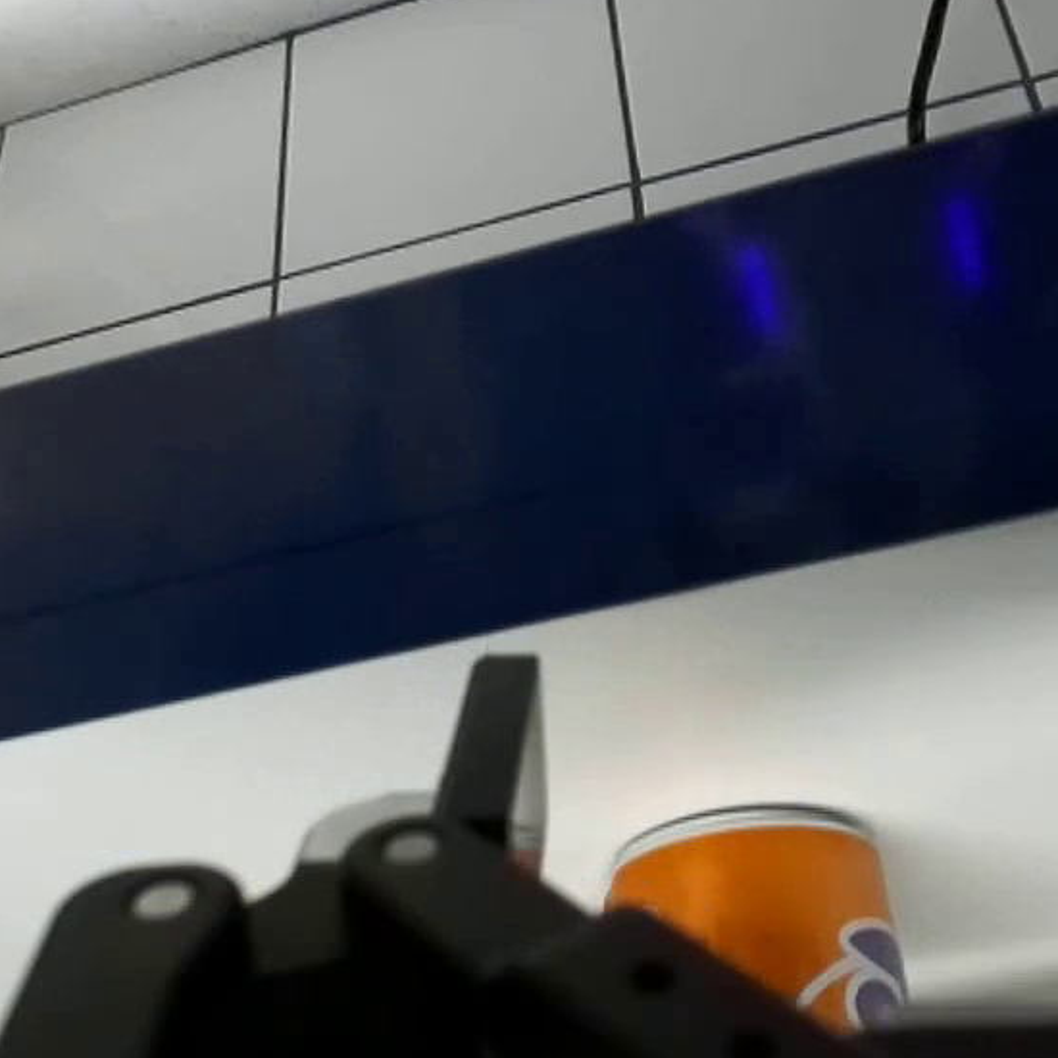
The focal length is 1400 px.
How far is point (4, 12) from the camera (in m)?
0.832
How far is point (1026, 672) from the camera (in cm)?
22.5
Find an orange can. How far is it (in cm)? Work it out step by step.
Position in the image: (758, 897)
Edge pixels: (660, 824), (902, 954)
Apparent size = sqrt((902 - 660)**2 + (954 - 824)**2) = 275 px
True size ~ 5.2 cm
Depth = focal length * true size / apparent size = 1400 * 5.2 / 275 = 26.5 cm
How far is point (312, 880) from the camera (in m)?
0.118
